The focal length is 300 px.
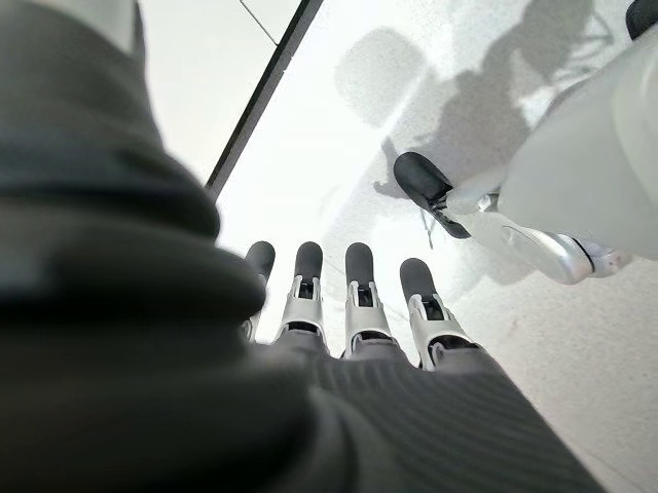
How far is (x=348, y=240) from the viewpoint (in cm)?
60.2

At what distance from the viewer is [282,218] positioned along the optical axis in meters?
0.636

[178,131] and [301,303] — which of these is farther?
[178,131]

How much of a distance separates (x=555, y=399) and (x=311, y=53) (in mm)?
773

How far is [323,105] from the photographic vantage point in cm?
58.8

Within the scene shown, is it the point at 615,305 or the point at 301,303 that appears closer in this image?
the point at 301,303

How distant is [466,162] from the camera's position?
1.731 feet

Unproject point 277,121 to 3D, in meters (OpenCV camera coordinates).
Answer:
(-0.050, -0.257, 0.614)

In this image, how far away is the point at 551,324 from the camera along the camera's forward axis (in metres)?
0.527

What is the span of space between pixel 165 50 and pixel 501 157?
528mm

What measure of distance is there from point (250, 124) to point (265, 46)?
13.6cm

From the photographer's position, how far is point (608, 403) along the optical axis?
20.56 inches

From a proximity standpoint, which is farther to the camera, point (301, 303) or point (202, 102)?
point (202, 102)

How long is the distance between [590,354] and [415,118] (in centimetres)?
50.7

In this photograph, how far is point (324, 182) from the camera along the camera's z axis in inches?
23.74

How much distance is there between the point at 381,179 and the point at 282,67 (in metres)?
0.285

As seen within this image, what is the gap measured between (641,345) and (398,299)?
399 mm

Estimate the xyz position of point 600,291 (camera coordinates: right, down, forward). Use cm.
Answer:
(49.4, 6.8, 50.1)

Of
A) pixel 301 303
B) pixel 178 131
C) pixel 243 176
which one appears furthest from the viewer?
pixel 243 176

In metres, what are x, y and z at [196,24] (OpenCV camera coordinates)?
(-0.137, -0.294, 0.398)

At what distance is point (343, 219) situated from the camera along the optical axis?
0.599 metres

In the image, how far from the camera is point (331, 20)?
1.857ft

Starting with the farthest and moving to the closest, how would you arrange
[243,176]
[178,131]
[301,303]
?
[243,176] → [178,131] → [301,303]
